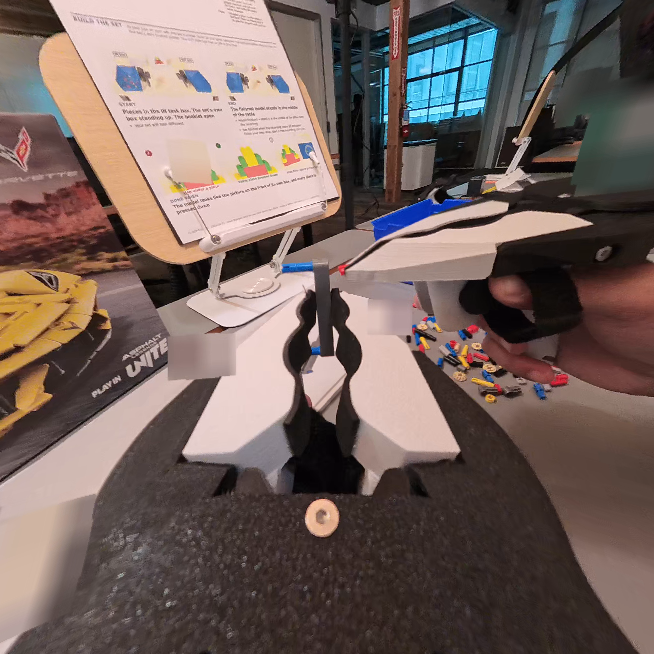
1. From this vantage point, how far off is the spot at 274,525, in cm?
4.9 centimetres.
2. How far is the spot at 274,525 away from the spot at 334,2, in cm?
88.2 centimetres.
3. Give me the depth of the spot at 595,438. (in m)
0.223 metres.
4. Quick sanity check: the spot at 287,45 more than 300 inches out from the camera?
No.
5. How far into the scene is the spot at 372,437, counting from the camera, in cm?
6.8 centimetres.
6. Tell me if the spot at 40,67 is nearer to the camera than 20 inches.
Yes.
